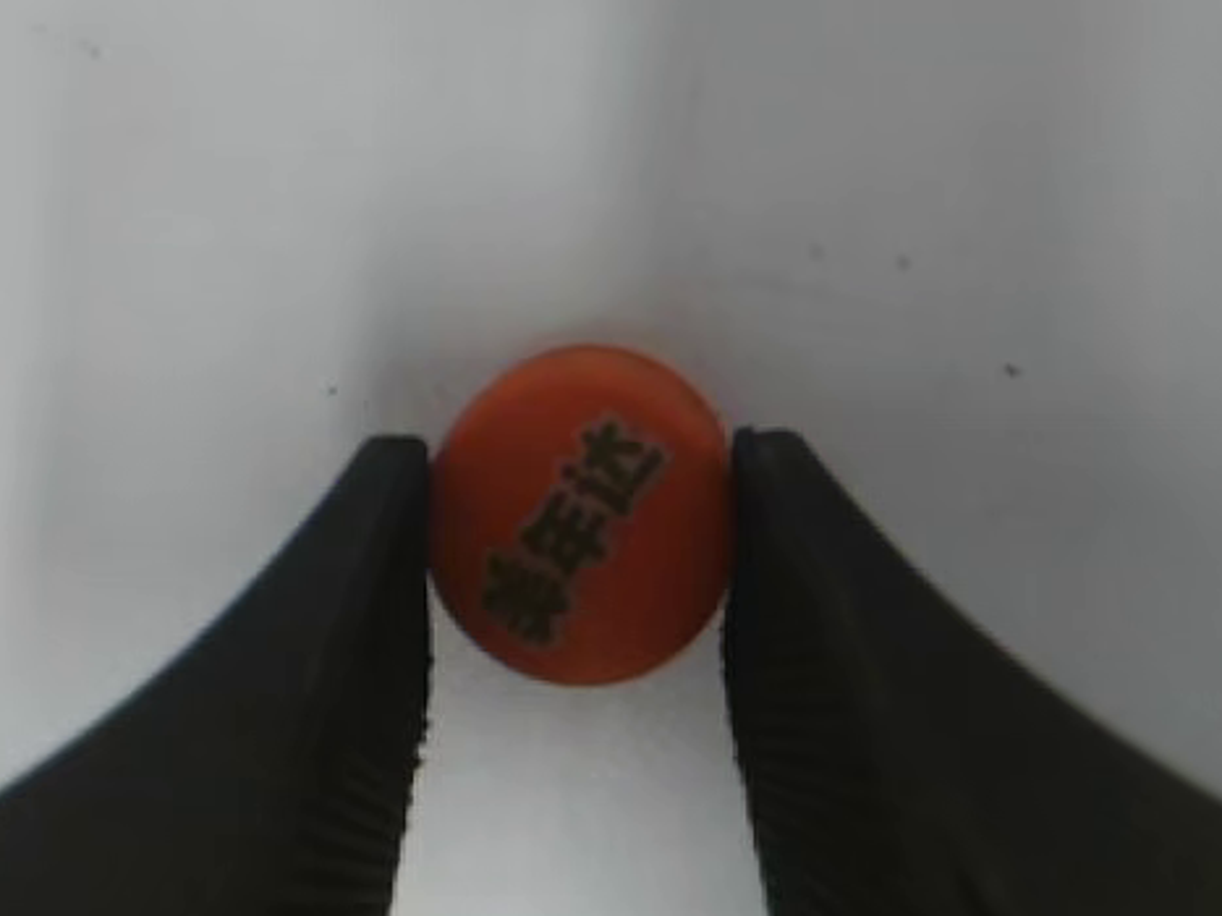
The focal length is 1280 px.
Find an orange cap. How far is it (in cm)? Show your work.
Position in the image: (582, 475)
Edges: (579, 346), (579, 684)
Span in pixels = 684 - 346 = 338 px
Actual span ≈ 2.9 cm
Depth = focal length × actual span / span in pixels = 1280 × 2.9 / 338 = 11.0 cm
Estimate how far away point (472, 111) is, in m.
0.126
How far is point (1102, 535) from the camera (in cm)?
12.4
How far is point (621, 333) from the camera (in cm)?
12.6
